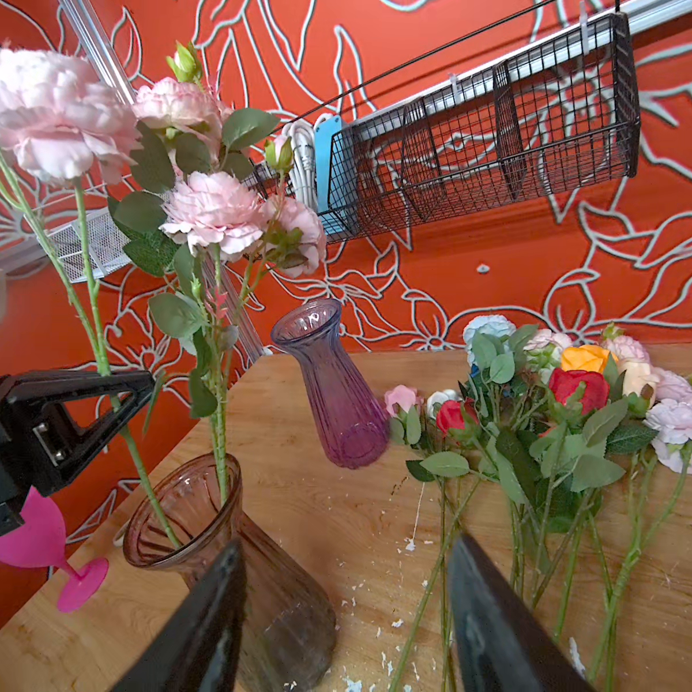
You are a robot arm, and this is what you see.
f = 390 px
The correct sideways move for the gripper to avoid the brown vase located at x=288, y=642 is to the right.
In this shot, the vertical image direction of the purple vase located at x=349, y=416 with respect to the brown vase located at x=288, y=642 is up.
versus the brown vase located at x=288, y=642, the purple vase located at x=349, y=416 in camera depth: farther
